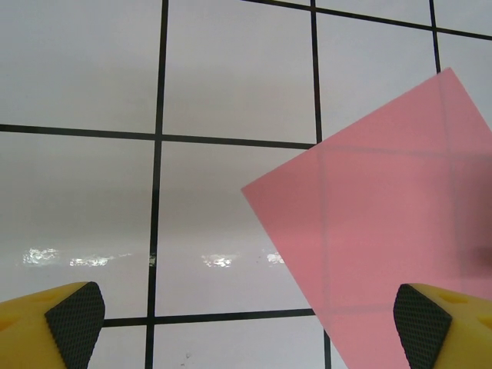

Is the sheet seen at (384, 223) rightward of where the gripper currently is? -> Yes
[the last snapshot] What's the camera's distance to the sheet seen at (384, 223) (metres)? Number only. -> 0.196
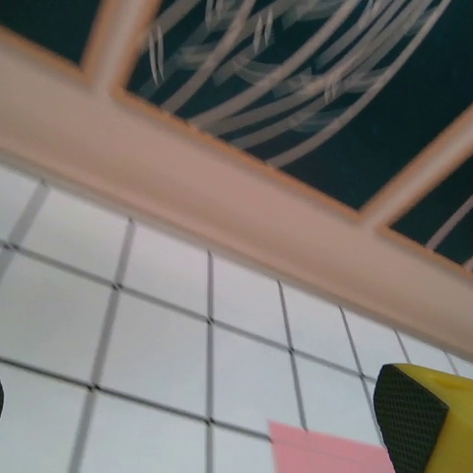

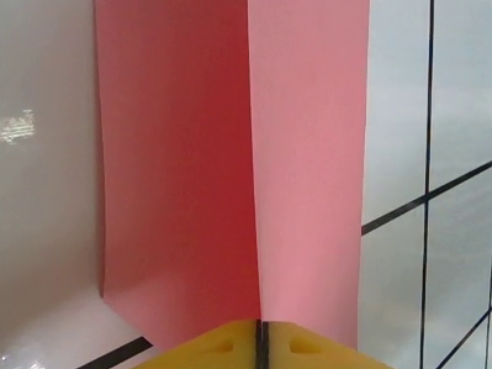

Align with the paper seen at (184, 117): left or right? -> left
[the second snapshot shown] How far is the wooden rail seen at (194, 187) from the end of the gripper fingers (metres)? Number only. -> 0.375
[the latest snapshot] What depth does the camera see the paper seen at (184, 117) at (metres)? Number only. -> 0.117
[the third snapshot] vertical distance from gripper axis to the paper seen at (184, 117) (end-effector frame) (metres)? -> up: 0.031
